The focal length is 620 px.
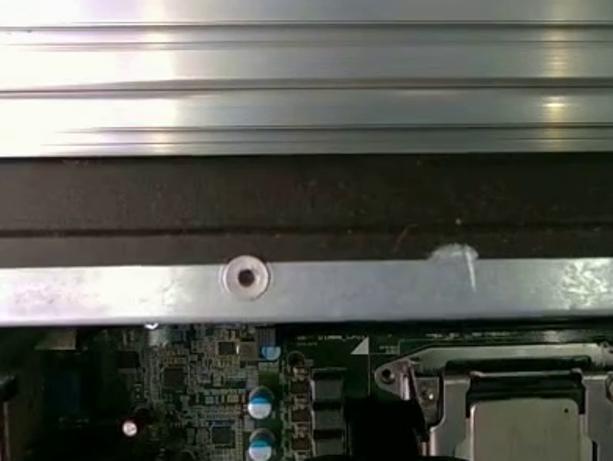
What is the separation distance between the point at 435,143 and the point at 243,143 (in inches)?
2.88

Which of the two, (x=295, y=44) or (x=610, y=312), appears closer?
(x=610, y=312)

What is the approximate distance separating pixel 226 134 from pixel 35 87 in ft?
0.239

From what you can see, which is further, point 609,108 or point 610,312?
point 609,108

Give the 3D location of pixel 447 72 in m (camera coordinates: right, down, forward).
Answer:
(0.054, -0.060, 0.231)

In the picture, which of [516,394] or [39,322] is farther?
[516,394]

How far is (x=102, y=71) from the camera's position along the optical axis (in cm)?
23.2

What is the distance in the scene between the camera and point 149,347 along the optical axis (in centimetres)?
22.3

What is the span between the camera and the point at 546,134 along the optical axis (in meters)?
0.231

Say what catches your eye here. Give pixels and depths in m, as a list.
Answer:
- cpu [525,433]: 0.215 m

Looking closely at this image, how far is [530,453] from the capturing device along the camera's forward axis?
0.709 ft

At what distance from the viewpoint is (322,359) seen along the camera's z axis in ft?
0.731

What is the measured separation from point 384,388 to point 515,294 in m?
0.161

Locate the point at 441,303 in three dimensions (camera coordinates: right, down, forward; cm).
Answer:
(1.5, 0.8, 7.0)

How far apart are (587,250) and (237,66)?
0.608 ft

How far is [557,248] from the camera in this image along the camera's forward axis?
0.069 metres

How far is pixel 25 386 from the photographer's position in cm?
20.0

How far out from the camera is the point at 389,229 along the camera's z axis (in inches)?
2.71
